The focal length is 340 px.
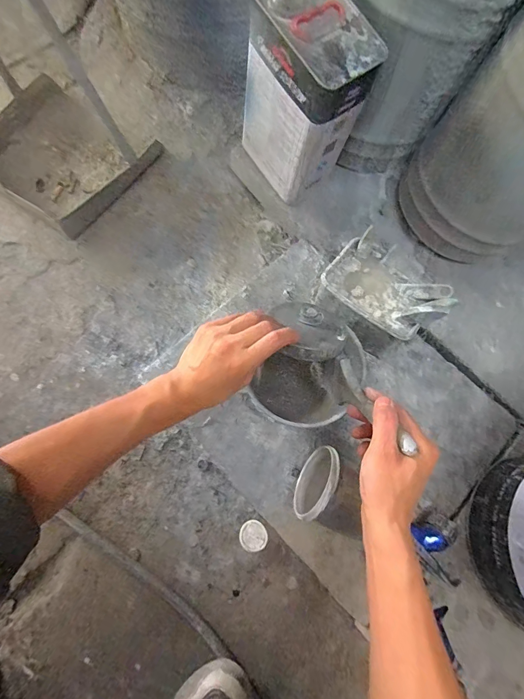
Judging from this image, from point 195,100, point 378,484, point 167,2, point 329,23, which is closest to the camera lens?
point 378,484

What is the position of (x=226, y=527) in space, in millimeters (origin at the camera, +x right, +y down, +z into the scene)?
(-58, 287, 555)

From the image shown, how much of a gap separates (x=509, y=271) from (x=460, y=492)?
1.355 ft

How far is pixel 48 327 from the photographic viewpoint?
626 mm

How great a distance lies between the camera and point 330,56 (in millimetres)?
416

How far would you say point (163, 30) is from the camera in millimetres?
646

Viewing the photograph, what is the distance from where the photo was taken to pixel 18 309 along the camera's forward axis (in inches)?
24.58

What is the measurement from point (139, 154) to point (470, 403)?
0.761m

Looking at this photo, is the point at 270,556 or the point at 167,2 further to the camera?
the point at 167,2

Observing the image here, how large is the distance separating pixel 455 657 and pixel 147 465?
1.658ft

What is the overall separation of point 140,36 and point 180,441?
2.598 ft

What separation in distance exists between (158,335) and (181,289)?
3.94 inches

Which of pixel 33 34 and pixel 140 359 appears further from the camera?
pixel 33 34

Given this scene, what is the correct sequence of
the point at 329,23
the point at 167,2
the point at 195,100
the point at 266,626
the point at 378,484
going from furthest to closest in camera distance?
the point at 195,100
the point at 167,2
the point at 266,626
the point at 329,23
the point at 378,484

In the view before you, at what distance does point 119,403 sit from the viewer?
0.325 m

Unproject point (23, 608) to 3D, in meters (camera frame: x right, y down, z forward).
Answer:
(-0.364, 0.395, 0.524)

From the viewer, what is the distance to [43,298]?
634 mm

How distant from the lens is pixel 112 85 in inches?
28.60

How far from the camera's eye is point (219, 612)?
1.700ft

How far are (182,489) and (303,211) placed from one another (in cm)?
54.2

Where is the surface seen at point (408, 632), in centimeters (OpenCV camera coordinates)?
(11.5, 22.2, 27.0)

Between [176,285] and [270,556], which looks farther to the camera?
[176,285]

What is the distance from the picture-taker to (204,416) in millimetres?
546
